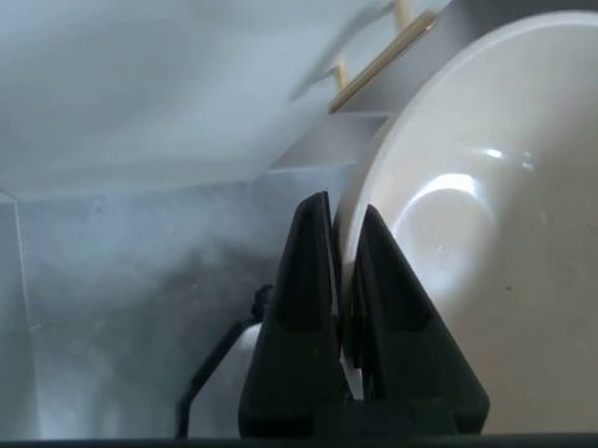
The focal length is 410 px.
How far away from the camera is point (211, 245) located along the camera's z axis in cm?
85.3

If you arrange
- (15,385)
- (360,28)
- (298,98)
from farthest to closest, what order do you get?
(15,385) → (298,98) → (360,28)

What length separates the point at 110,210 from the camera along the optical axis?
2.594 feet

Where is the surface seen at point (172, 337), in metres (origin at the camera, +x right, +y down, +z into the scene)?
(-0.255, 0.230, 0.817)

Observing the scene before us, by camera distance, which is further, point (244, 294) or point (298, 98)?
point (244, 294)

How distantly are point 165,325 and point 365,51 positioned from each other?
0.68 m

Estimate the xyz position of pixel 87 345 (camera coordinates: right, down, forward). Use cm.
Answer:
(-39.9, 23.0, 76.4)

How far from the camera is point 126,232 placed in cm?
79.8

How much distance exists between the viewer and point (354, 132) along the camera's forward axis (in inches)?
33.25

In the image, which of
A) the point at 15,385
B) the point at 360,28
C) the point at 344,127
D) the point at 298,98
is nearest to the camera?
the point at 360,28

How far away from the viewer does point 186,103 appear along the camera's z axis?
13.94 inches

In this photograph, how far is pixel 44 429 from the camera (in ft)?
2.42

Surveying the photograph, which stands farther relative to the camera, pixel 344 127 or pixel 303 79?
pixel 344 127

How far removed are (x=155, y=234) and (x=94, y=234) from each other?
11.0cm

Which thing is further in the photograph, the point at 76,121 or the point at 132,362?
the point at 132,362

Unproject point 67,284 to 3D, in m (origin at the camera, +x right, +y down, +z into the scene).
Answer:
(-0.430, 0.113, 0.756)

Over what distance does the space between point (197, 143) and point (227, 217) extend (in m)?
0.40

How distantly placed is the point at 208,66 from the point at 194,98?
0.06 metres

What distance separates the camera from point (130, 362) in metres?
0.79

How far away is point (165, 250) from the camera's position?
82.1 cm

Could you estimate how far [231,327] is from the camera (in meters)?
0.85

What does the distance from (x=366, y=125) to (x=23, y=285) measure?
72.6cm

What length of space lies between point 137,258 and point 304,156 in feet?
1.27
